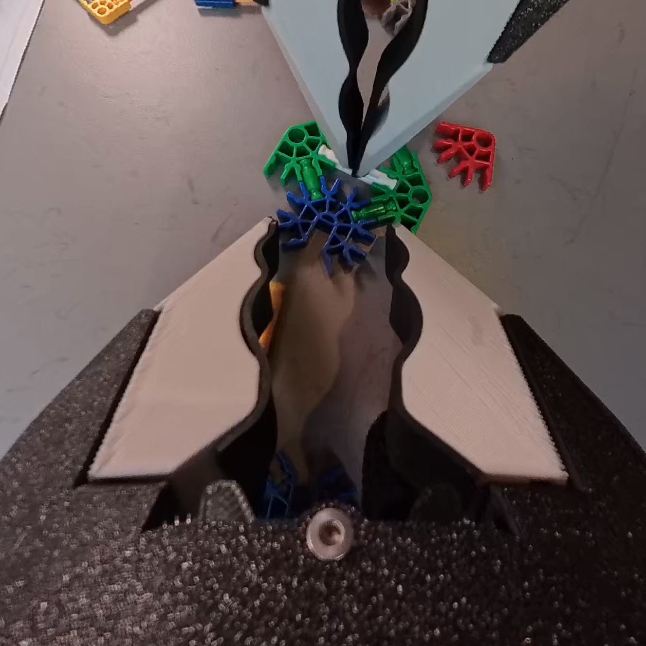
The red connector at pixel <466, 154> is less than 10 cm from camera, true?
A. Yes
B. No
B
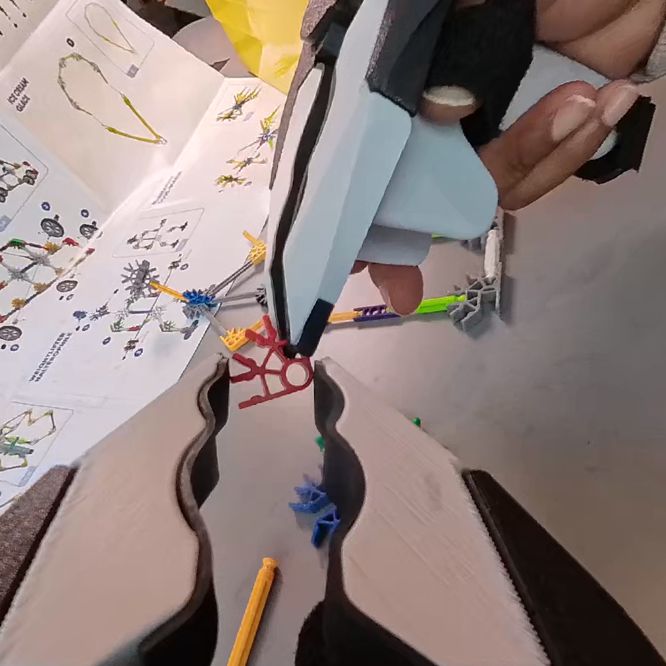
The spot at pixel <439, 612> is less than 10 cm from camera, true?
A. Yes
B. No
A
